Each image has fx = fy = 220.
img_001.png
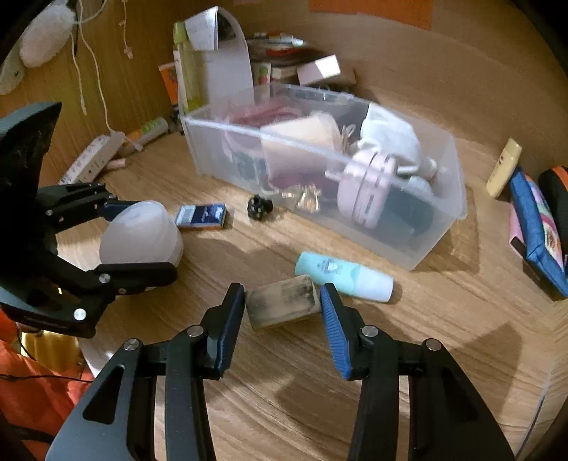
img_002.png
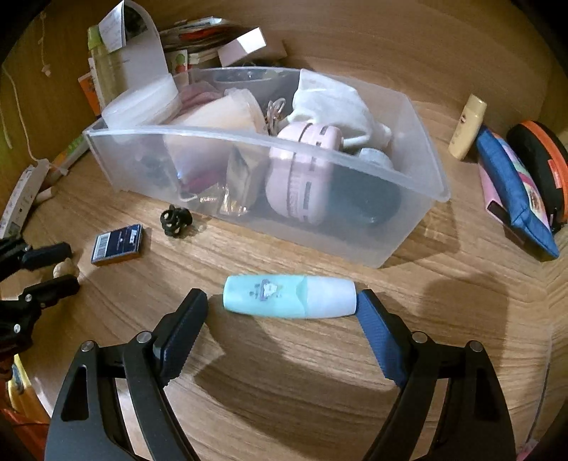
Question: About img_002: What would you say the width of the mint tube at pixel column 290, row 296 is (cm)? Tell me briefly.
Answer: It measures about 2.3 cm.

